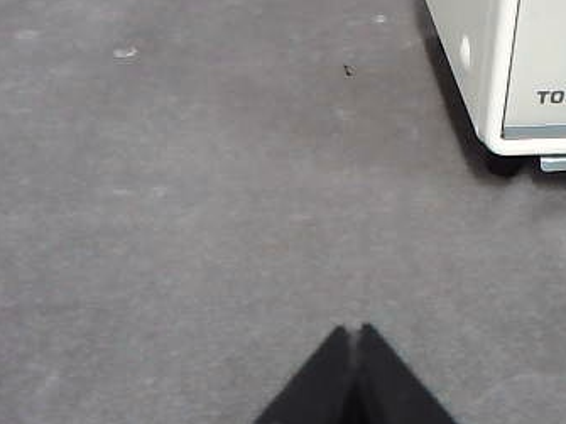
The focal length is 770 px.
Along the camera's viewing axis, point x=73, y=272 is 0.33 m out.
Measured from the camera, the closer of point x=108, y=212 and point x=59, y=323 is point x=59, y=323.
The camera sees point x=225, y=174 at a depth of 0.38 m.
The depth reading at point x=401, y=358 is 0.28 m.
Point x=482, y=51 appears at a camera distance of 0.33 m.
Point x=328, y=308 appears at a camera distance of 0.31 m.
